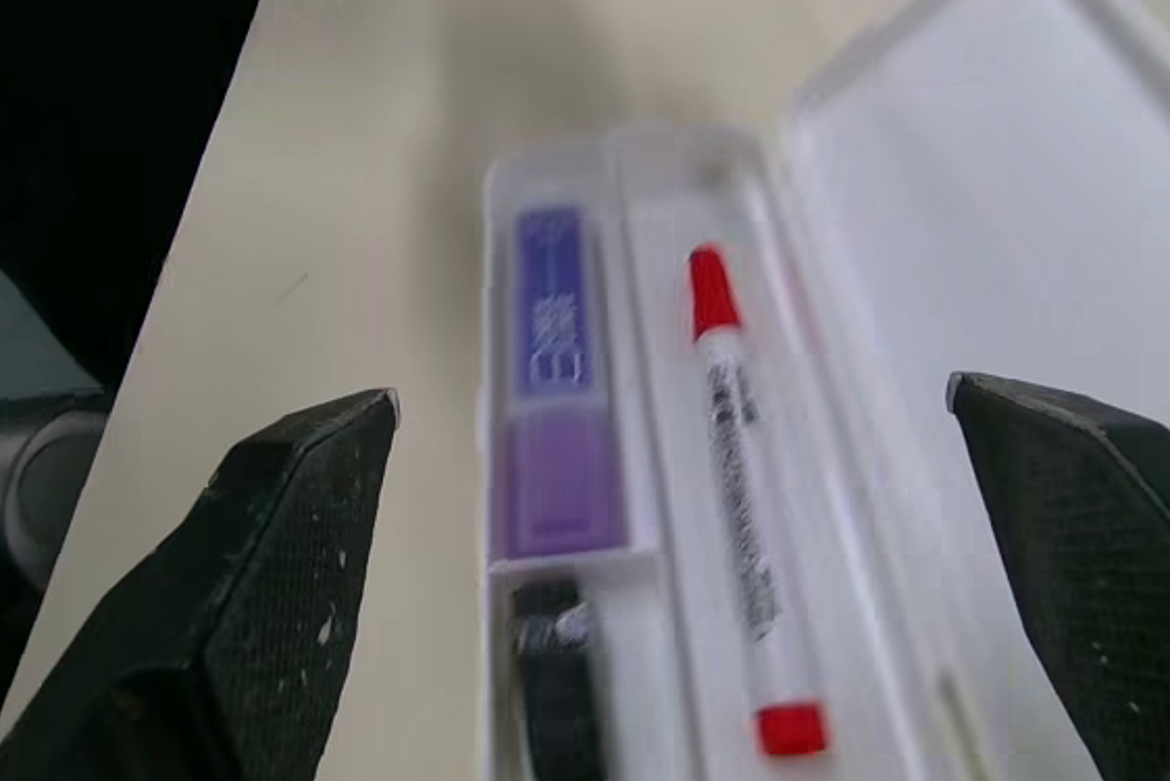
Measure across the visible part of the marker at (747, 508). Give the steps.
Actual size ≈ 12.8 cm
Edges: (695, 252), (797, 754)
Apparent size = √((797 − 695)² + (754 − 252)²) = 512 px
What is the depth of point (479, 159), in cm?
27.6
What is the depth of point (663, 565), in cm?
19.1
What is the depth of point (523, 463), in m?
0.194
